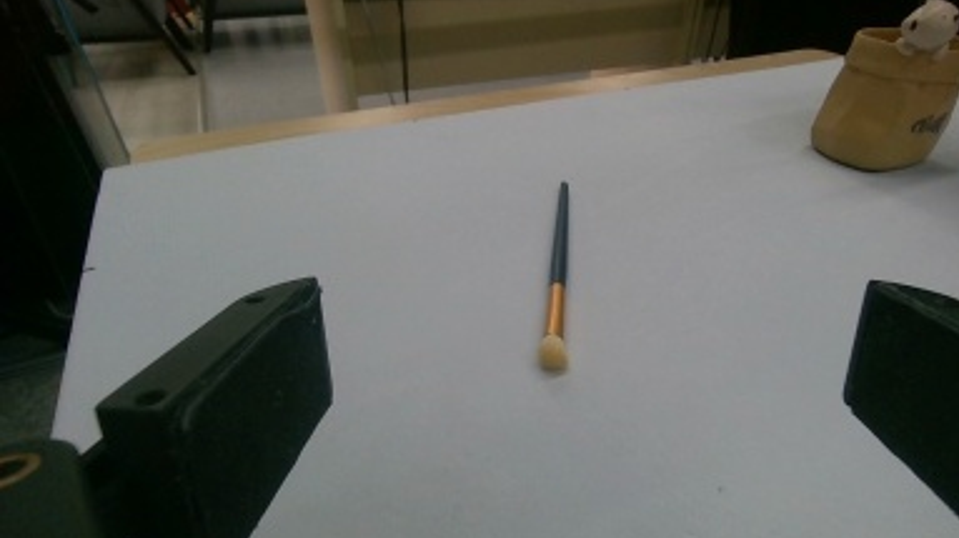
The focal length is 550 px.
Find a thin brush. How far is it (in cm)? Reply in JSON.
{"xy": [552, 349], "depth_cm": 21.0}
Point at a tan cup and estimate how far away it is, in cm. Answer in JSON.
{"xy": [890, 101], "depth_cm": 34.2}
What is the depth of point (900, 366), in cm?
7.9
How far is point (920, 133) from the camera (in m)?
0.351
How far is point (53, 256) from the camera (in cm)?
111.5
